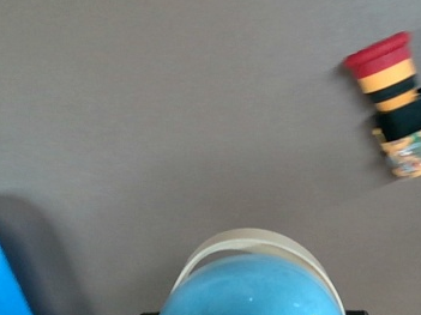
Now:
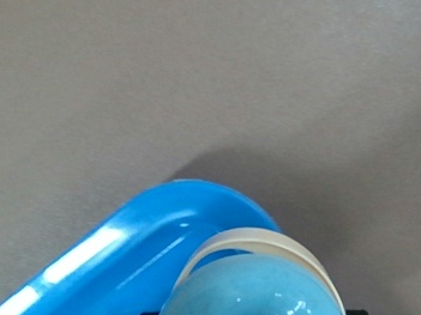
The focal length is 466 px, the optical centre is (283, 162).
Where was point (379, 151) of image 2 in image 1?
[101, 225]
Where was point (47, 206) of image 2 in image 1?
out of view
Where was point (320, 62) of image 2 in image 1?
[77, 160]
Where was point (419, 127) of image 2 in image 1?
[128, 218]
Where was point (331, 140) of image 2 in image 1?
[72, 209]
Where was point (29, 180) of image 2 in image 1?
out of view
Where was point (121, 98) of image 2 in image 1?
out of view
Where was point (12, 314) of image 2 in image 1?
out of view
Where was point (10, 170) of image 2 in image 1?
out of view
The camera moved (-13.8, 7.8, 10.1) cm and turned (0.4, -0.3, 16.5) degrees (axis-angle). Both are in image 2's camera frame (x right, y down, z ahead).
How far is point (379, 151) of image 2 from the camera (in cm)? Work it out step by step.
Match in image 1: (101, 225)
Lens distortion: small
Without the rotation = (101, 225) rotated by (-0.4, 0.3, -16.5) degrees = (129, 277)
Shift in x = 129 - 379 = -250 px
Pixels from centre = 129 - 283 = -154 px
Depth = (focal length · move right - pixels from centre · move ahead) / shift = (466 · (-13.8) - (-154) · 10.1) / (-250) = (-6430.8 - (-1555.4)) / (-250) = -4875.4 / (-250) = 19.5 cm
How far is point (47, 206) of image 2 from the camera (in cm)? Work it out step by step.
Match in image 1: out of view, so can't triangulate
Estimated depth ≈ 19.8 cm
